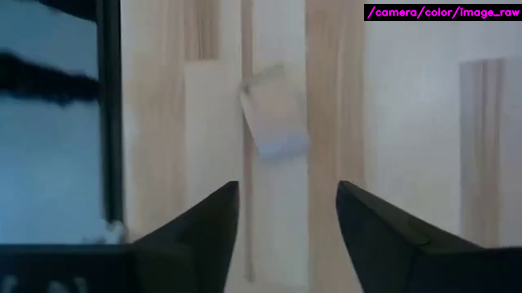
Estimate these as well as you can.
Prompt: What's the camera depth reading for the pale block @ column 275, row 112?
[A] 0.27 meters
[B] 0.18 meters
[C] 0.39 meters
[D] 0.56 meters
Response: B

